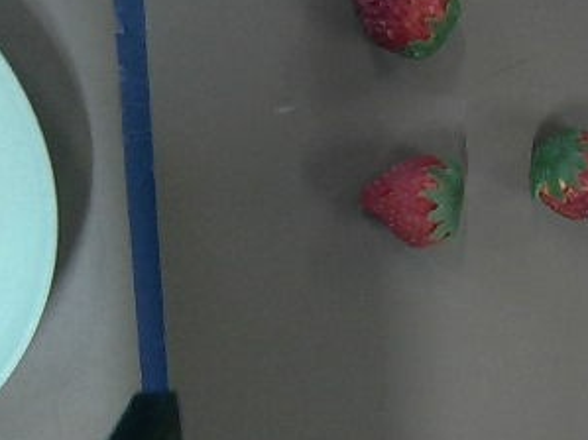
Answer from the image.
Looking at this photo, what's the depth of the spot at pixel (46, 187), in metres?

The depth of the spot at pixel (46, 187) is 0.301 m.

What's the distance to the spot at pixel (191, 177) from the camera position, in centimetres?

From the viewpoint of this photo, the spot at pixel (191, 177) is 32.5 cm away.

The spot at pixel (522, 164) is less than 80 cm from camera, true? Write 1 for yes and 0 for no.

1

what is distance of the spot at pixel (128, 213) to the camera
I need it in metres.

The spot at pixel (128, 213) sits 0.328 m from the camera.

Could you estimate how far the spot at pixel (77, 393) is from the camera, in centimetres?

The estimated depth of the spot at pixel (77, 393) from the camera is 35.1 cm.

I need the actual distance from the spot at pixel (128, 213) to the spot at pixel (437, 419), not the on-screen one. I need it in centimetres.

The vector from the spot at pixel (128, 213) to the spot at pixel (437, 419) has a length of 14.5 cm.

